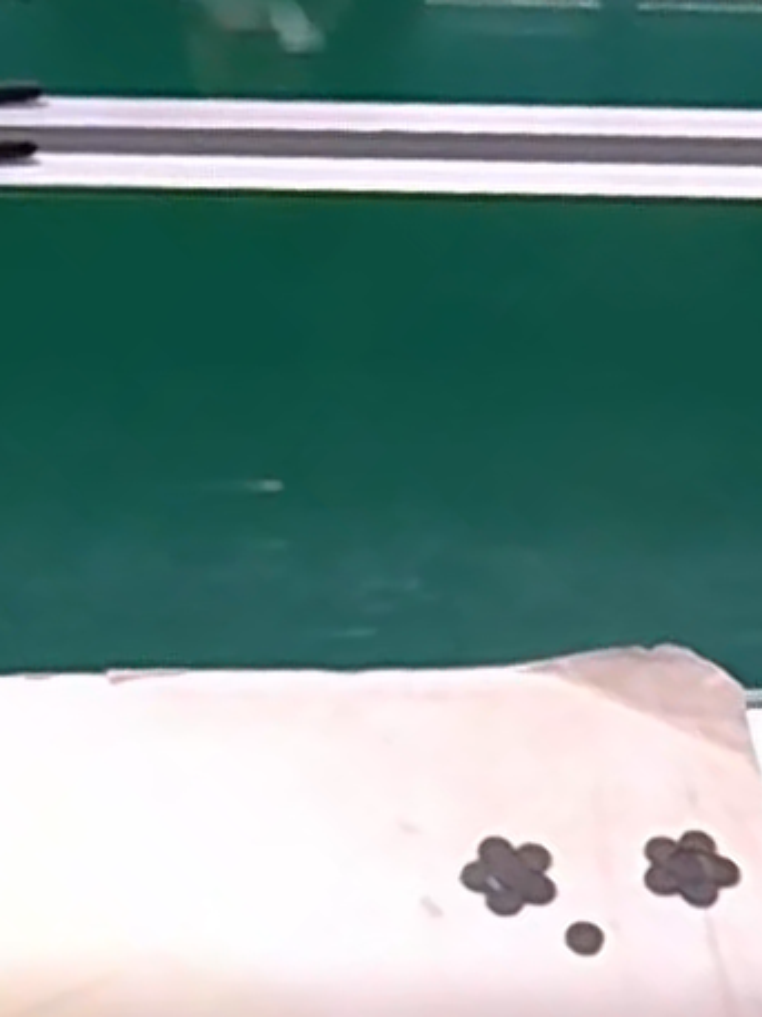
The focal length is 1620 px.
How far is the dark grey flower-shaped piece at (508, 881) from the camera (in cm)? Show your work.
Edge pixels: (460, 881), (554, 881)
Real size ≈ 2.7 cm
Apparent size = 554 − 460 = 94 px
Distance from the camera = focal length × real size ÷ apparent size = 1620 × 2.7 ÷ 94 = 46.5 cm
